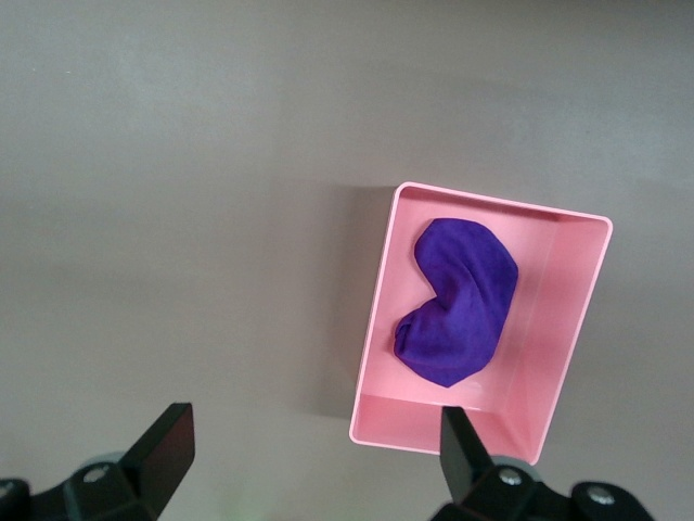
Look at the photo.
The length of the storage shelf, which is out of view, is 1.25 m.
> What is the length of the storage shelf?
1.25 m.
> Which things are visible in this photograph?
A bin, a cloth, gripper fingers and a plain surface.
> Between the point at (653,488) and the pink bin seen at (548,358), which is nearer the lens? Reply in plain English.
Of the two, the pink bin seen at (548,358) and the point at (653,488), the one nearest the camera is the pink bin seen at (548,358).
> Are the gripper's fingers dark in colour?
Yes, they are.
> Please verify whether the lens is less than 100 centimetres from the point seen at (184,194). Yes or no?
yes
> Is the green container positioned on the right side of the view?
The container on the right side is pink, not green.
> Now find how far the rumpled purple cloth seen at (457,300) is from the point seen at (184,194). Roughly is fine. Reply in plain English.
From the point seen at (184,194) to the rumpled purple cloth seen at (457,300) it is 38 centimetres.
